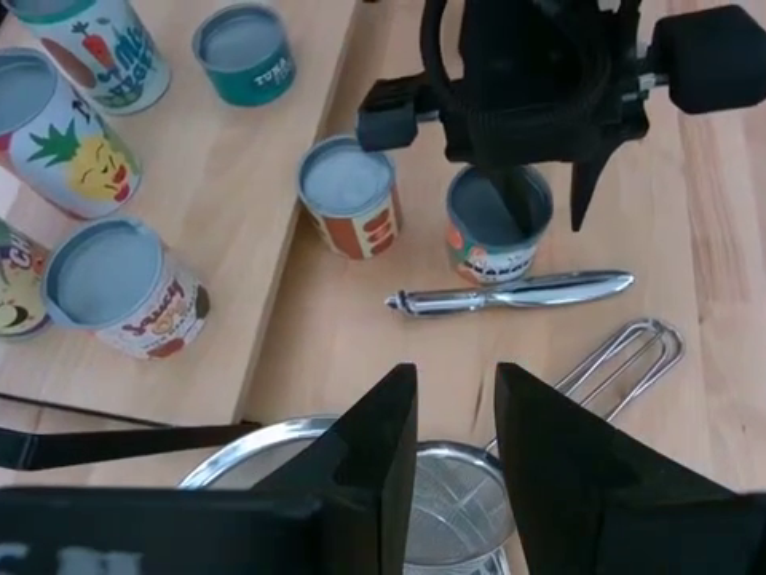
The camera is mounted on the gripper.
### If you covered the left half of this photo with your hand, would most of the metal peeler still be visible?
Yes.

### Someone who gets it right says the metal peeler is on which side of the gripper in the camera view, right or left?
Right.

